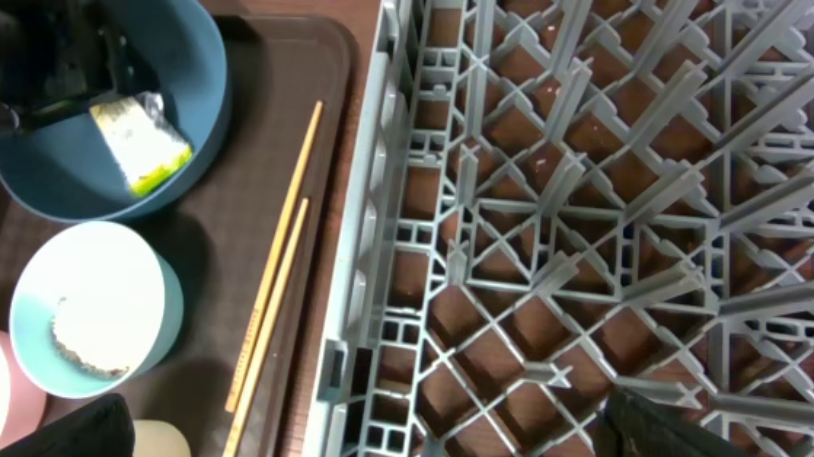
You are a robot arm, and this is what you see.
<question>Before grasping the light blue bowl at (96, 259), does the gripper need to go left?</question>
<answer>Yes.</answer>
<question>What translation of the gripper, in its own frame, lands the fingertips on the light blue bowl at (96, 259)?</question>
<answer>Left 7.9in, then down 3.1in, then forward 10.0in.</answer>
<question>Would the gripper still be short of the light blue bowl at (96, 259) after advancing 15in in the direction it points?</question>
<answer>No.</answer>
